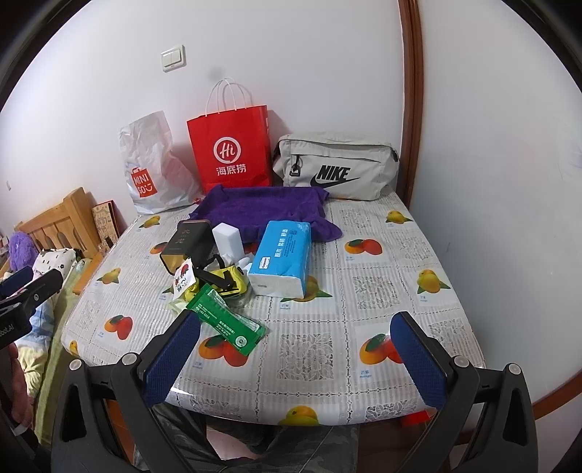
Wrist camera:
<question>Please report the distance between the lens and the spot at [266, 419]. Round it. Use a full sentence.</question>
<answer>The spot at [266, 419] has a depth from the camera of 23cm.</answer>
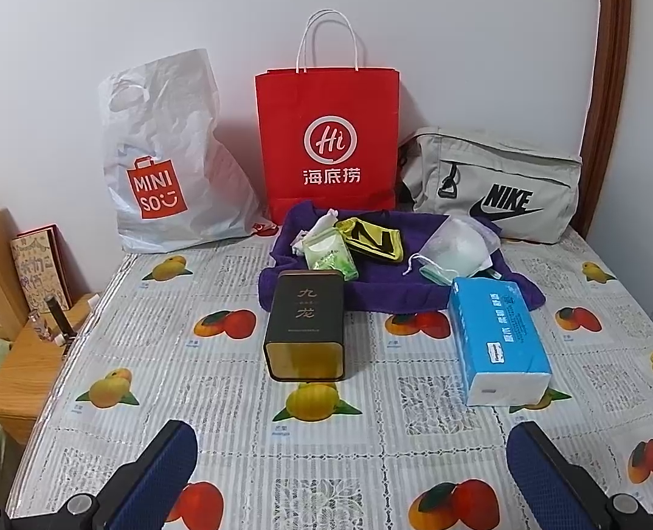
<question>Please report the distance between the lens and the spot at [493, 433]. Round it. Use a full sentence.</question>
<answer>The spot at [493, 433] has a depth from the camera of 32cm.</answer>
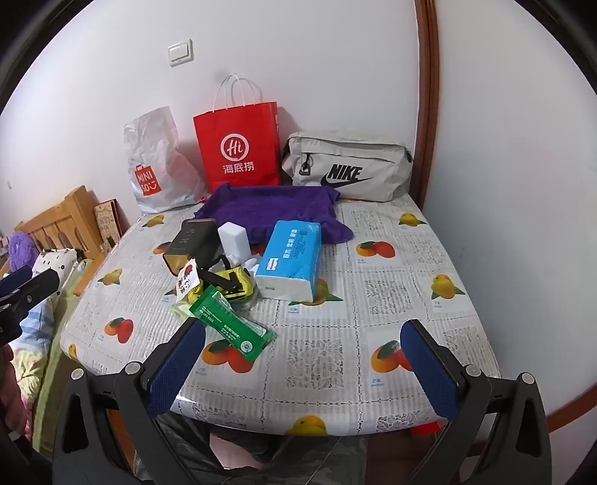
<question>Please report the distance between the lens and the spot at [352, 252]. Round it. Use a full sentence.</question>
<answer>The spot at [352, 252] has a depth from the camera of 46cm.</answer>
